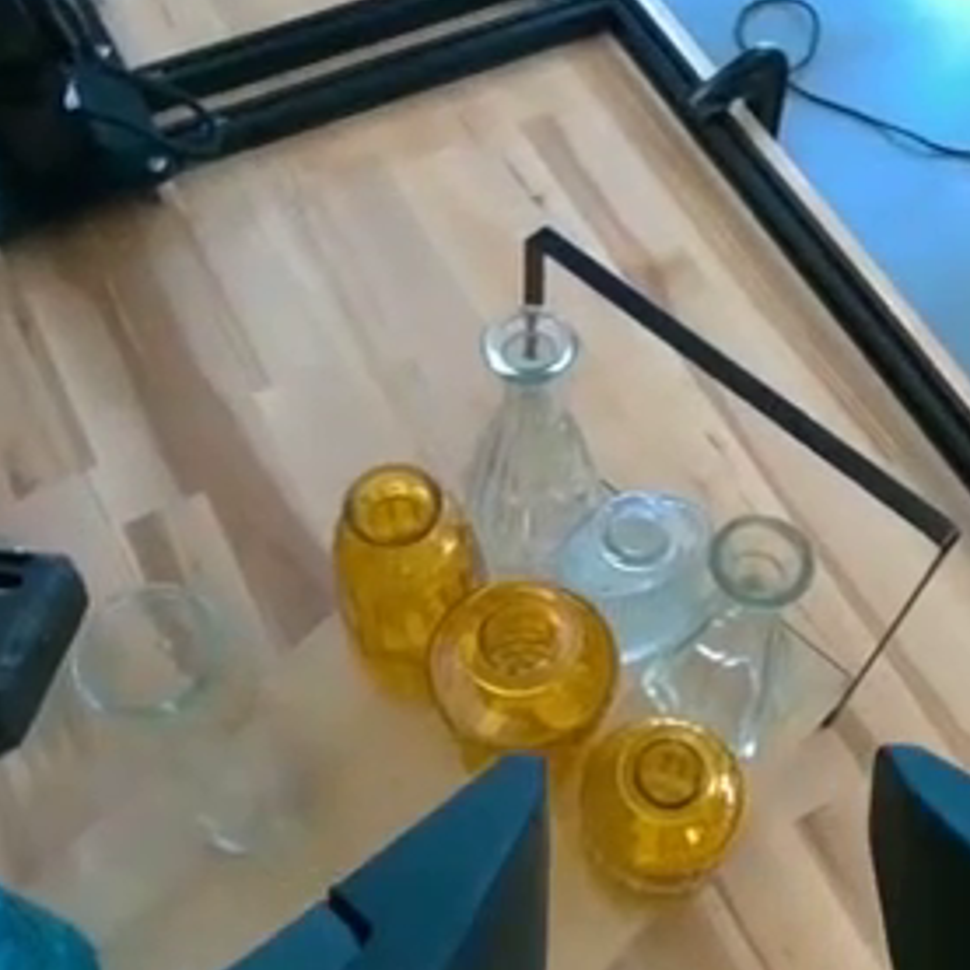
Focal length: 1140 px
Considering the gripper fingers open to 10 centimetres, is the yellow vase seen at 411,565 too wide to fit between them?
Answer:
no
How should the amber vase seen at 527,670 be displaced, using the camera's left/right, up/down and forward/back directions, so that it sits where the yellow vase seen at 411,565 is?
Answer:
left 4 centimetres / up 4 centimetres / forward 1 centimetre
